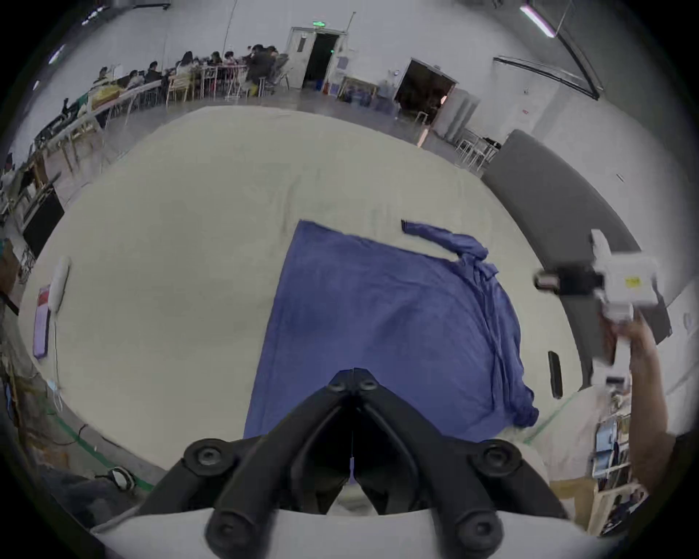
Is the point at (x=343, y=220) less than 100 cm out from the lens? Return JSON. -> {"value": true}
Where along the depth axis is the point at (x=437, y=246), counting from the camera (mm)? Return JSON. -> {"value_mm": 493}
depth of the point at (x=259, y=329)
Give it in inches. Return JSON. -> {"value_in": 10.3}
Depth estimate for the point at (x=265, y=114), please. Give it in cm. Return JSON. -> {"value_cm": 78.4}
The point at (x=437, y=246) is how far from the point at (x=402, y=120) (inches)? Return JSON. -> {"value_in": 255.0}
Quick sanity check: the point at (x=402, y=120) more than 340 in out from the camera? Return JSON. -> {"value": false}
